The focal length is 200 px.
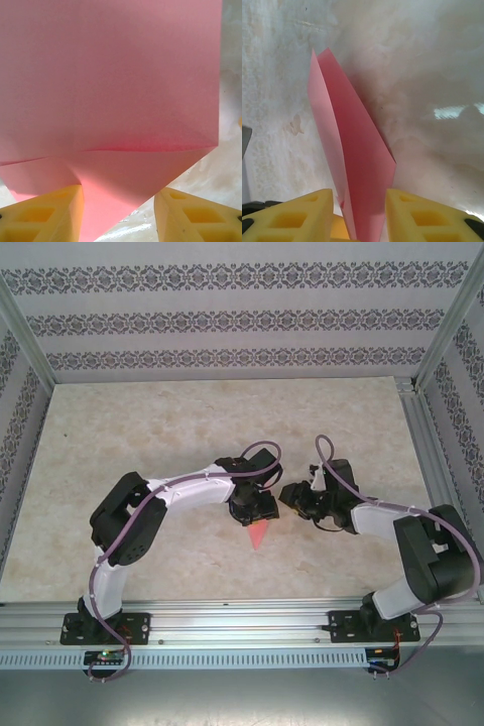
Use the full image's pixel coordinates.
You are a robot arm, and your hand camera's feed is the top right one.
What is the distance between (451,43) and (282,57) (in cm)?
23.4

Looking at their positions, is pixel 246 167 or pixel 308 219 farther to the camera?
pixel 246 167

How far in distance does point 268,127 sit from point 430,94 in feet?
1.09

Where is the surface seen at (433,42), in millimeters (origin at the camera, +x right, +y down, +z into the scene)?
(37, -41, 104)

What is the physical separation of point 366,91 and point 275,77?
21.0 cm

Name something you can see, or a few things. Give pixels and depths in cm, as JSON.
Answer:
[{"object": "folded plane", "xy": [358, 151], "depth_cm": 12.9}]

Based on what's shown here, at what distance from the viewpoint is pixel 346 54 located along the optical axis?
6.33 inches

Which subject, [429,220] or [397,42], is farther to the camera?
[397,42]

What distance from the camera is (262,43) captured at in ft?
1.10

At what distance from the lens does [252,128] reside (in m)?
0.47

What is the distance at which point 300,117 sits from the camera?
244mm

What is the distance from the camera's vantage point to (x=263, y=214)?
65 millimetres

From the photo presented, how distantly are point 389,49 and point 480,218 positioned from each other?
106 mm

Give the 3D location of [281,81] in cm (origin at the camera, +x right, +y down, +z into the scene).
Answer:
(-11.8, -5.6, 28.4)

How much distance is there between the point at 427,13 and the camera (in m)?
0.10

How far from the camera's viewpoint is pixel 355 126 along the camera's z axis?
5.21 inches

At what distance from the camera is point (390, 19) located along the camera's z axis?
0.12 meters

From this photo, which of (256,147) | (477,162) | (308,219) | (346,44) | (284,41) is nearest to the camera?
(308,219)
